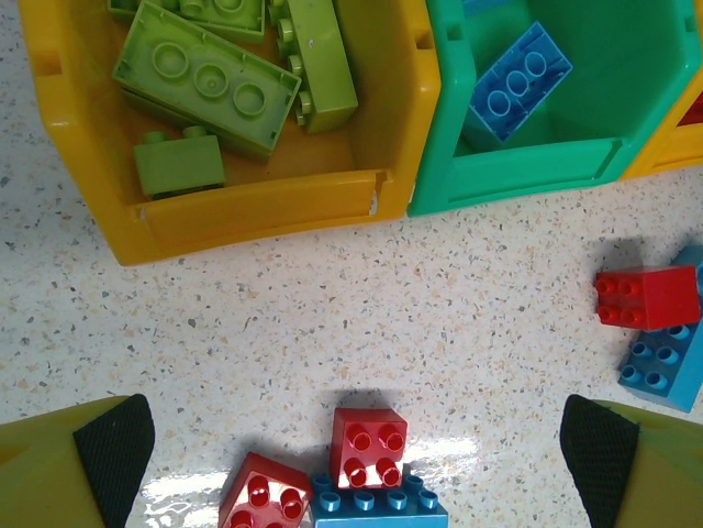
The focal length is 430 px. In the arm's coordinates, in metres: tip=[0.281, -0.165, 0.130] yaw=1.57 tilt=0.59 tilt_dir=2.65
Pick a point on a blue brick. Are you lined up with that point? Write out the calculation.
Blue brick: at (411, 506)
Going straight down, the gripper lands at: (284, 343)
Error right in the picture ≈ 0.056 m
Error up in the picture ≈ -0.074 m
Picture right, in the arm's axes = (cos(yaw), sin(yaw)) = (cos(1.57), sin(1.57)) = (0.001, 1.000)
Picture up, in the arm's axes = (-sin(yaw), cos(yaw)) = (-1.000, 0.001)
Move = error right × picture right + error up × picture up = 0.056 × (0.001, 1.000) + (-0.074) × (-1.000, 0.001) = (0.074, 0.056) m
Target = tip + move = (0.281, -0.165) + (0.074, 0.056) = (0.355, -0.109) m
Distance to move = √(0.074² + 0.056²) = 0.093 m
Lined up (within 0.02 m)? 0.093 ≥ 0.02, so no
